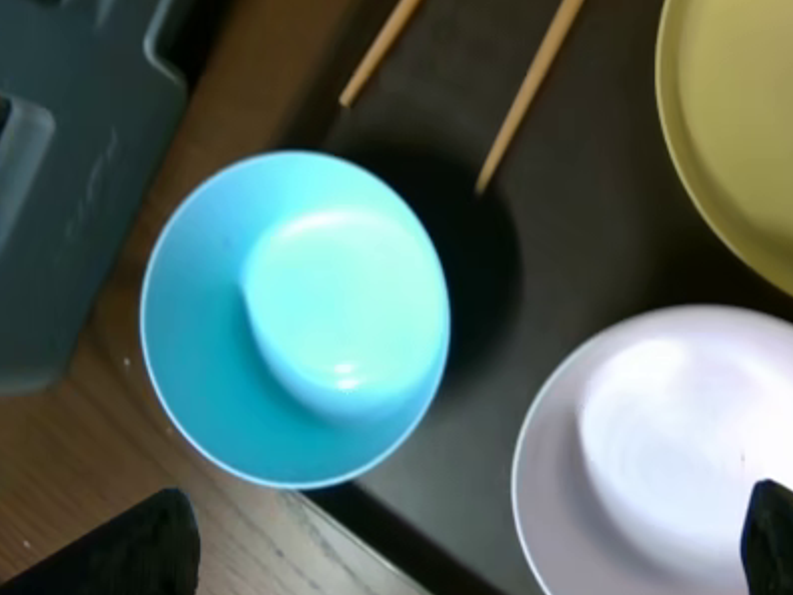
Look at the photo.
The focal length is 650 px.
> Please report the left/right offset of the dish rack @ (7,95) from the gripper.
15.5 centimeters to the left.
> The dish rack — how far ahead of the fingertips along the approach axis?
15.7 centimeters.
> In the picture from the camera on the wrist, what's the up/down difference between the dish rack and the gripper's direction line?
4.5 centimeters up.
